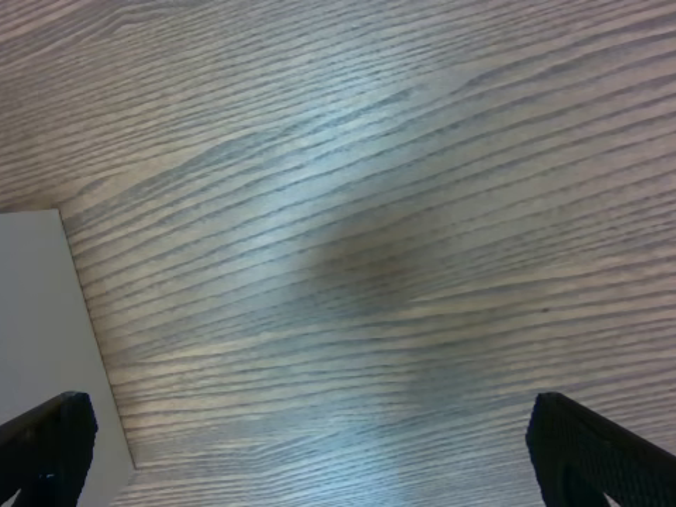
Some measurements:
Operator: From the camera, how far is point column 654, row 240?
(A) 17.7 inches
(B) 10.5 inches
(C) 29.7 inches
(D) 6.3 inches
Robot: (B) 10.5 inches
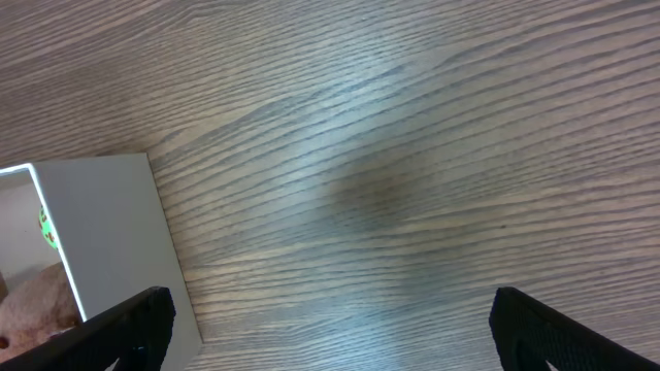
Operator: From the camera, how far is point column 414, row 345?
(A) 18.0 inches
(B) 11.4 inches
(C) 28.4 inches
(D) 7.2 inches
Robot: (B) 11.4 inches
